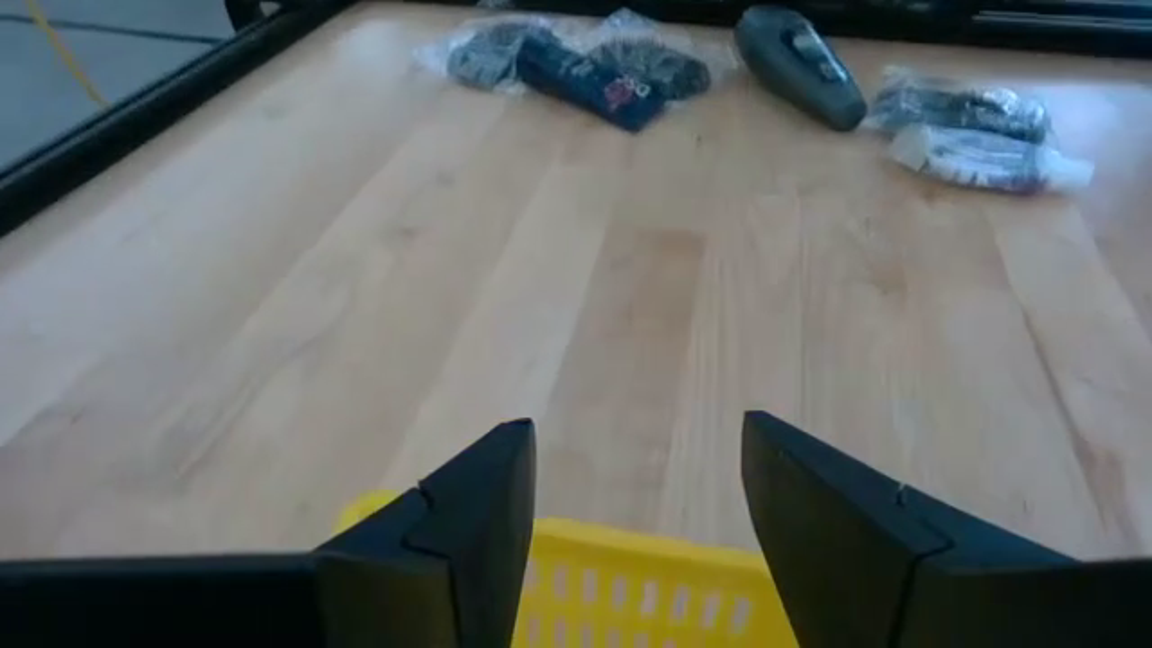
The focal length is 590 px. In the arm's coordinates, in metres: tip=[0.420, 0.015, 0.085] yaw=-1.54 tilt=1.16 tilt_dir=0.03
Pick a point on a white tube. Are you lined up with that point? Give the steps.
White tube: at (974, 159)
Where the gripper would land, going straight down: (624, 517)
Gap right in the picture: about 0.202 m
Gap up in the picture: about 0.225 m
Picture right, in the arm's axes = (cos(yaw), sin(yaw)) = (cos(-1.54), sin(-1.54)) = (0.031, -1.000)
Picture up, in the arm's axes = (-sin(yaw), cos(yaw)) = (1.000, 0.031)
Move = gap right * picture right + gap up * picture up = 0.202 * (0.031, -1.000) + 0.225 * (1.000, 0.031) = (0.231, -0.195) m
New position = tip + move = (0.420, 0.015) + (0.231, -0.195) = (0.651, -0.180) m
Distance to move = sqrt(0.231^2 + (-0.195)^2) = 0.302 m
Lined up (within 0.02 m)? 0.302 >= 0.02, so no
